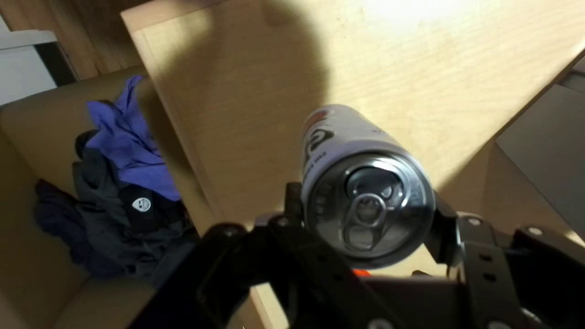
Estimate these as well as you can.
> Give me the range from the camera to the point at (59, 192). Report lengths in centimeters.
around 86.7 cm
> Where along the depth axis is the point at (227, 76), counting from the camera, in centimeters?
around 41.1 cm
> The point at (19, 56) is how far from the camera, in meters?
around 0.999 m
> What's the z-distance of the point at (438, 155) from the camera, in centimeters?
around 42.5 cm
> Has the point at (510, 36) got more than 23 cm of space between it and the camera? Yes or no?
yes
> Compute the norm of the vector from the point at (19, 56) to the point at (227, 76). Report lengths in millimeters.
around 966 mm
